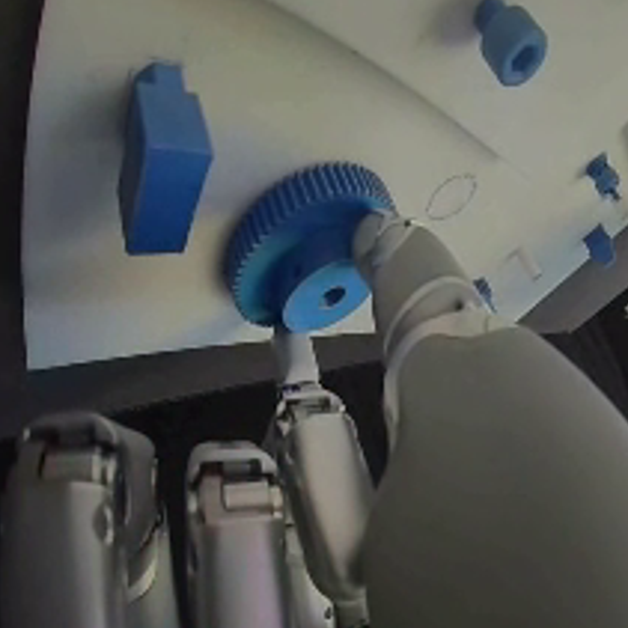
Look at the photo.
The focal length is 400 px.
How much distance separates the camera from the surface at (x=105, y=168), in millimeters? 91 mm
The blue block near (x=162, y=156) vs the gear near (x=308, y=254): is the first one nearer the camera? yes
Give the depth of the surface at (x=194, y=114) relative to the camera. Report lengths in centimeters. 7.3 cm
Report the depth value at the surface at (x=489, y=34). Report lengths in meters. 0.085 m
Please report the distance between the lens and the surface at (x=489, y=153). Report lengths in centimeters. 14.7 cm
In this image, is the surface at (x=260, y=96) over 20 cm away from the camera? no
